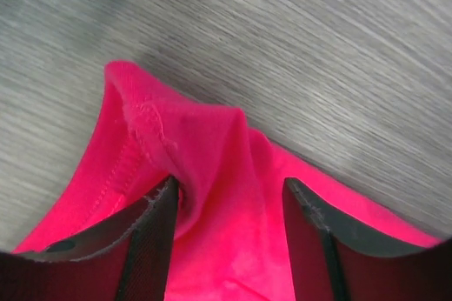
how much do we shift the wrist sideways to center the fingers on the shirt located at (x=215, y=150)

0.3 inches to the left

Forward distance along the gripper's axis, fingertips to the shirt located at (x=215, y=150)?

0.8 inches

